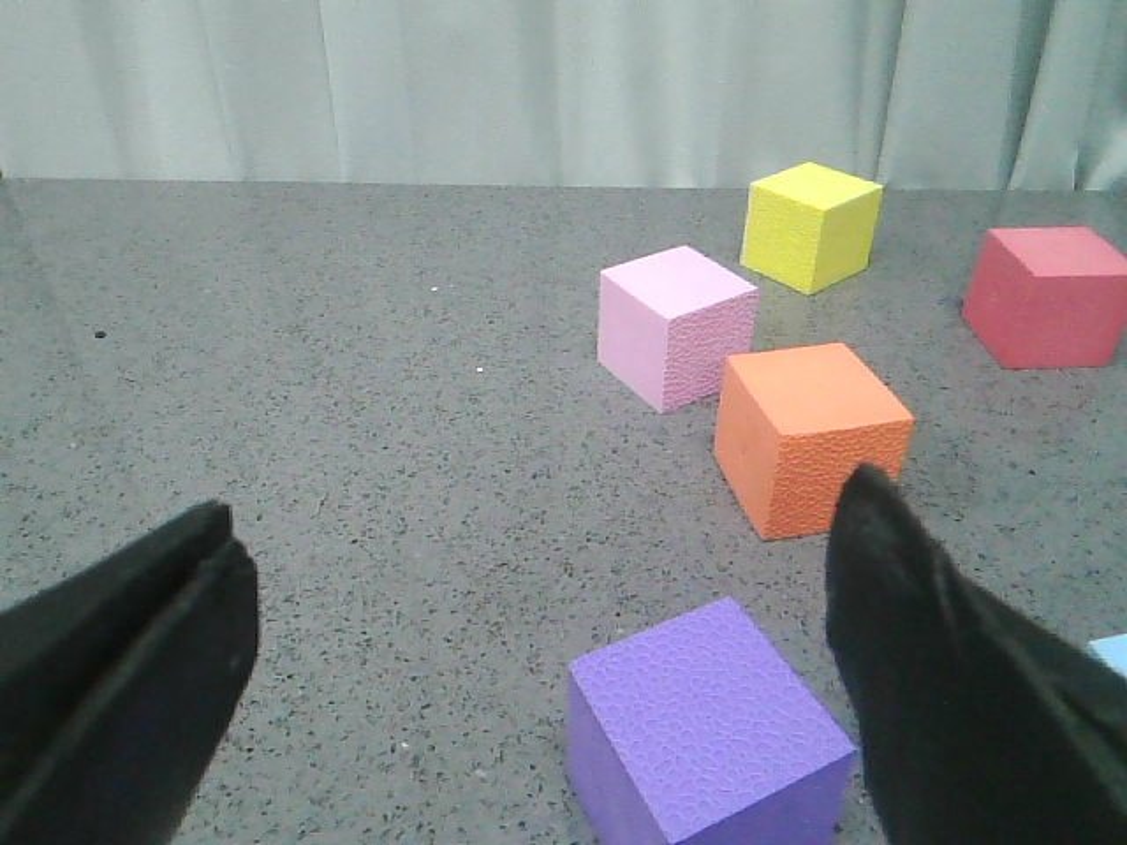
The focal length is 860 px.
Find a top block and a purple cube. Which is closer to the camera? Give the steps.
Top block: pixel (812, 212), depth ~ 53.9 cm
Purple cube: pixel (701, 743), depth ~ 23.8 cm
Compare the depths: 23.8 < 53.9
Closer to the camera: purple cube
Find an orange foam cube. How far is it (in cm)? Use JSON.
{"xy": [807, 412], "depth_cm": 36.1}
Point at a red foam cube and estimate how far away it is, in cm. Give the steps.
Location: (1046, 294)
Edge pixels: (1045, 227), (1045, 367)
Size in pixels = 367 - 227 = 140 px
Actual size ~ 8.1 cm
Distance from the camera = focal length * actual size / size in pixels = 860 * 8.1 / 140 = 49.8 cm
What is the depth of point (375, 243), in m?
0.632
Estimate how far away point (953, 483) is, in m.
0.415
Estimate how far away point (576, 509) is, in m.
0.399
